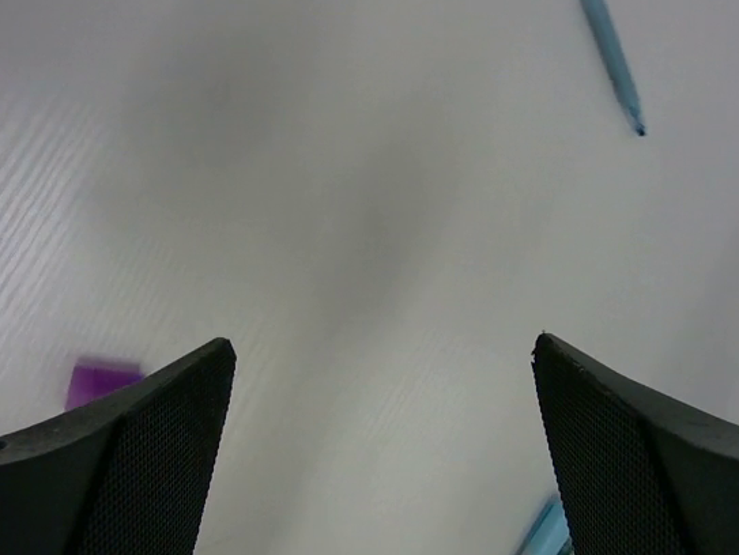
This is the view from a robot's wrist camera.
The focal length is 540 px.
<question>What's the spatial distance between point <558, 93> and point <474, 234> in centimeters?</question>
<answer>10.1</answer>
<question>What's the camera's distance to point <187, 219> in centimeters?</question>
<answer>24.9</answer>
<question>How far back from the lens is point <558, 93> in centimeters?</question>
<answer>31.9</answer>
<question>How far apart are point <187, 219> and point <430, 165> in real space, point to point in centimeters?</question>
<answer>13.1</answer>
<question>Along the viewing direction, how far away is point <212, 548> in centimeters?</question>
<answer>29.1</answer>
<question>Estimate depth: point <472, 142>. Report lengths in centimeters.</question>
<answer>30.2</answer>
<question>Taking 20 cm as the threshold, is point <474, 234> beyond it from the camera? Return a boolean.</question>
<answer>true</answer>
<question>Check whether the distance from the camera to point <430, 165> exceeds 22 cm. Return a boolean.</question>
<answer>true</answer>
